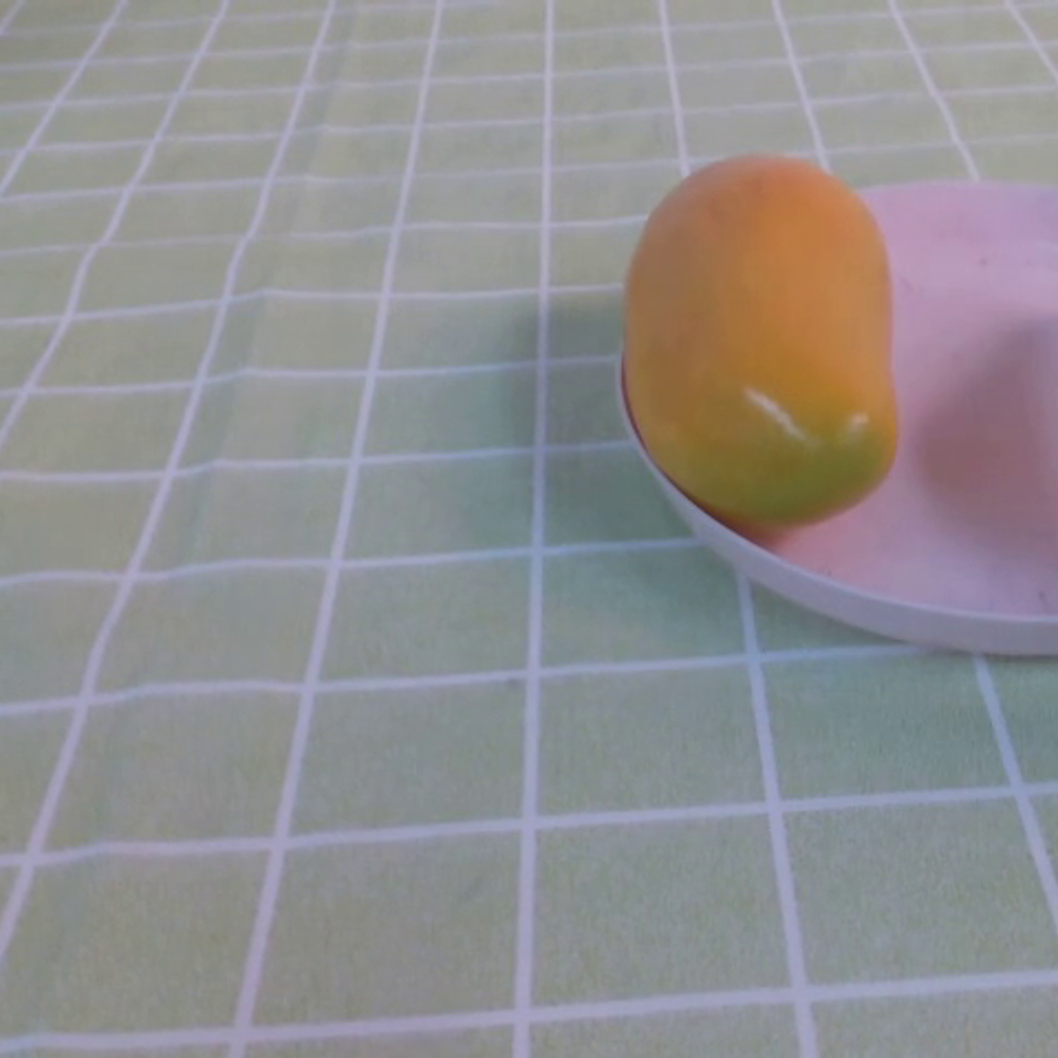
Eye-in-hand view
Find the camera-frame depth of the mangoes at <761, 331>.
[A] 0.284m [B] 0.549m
[A] 0.284m
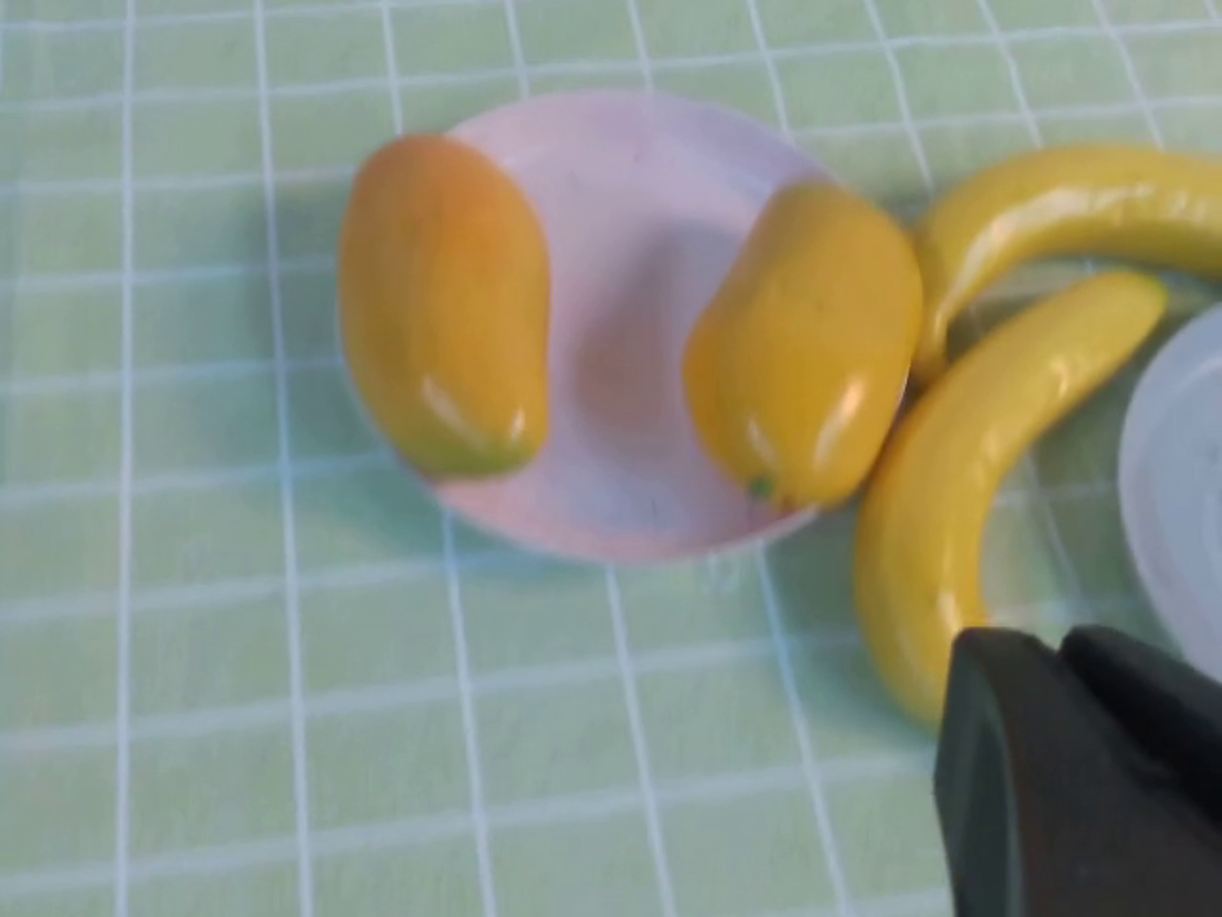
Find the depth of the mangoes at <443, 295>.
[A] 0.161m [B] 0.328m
[B] 0.328m
